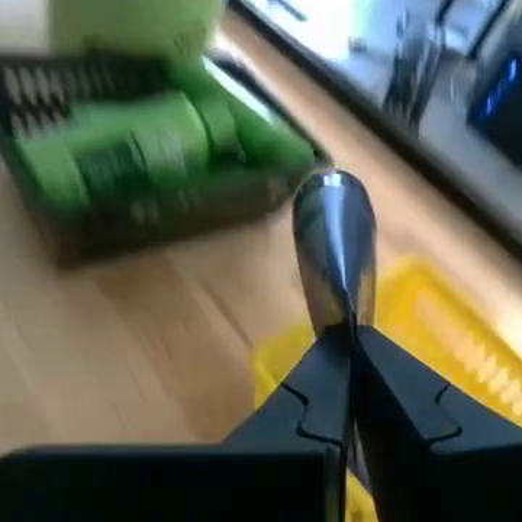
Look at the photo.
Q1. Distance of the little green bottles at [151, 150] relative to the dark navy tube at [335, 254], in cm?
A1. 12.8

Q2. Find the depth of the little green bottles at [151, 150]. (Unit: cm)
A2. 20.6

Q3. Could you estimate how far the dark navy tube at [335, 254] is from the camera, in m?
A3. 0.115

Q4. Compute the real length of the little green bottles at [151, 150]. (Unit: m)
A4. 0.095

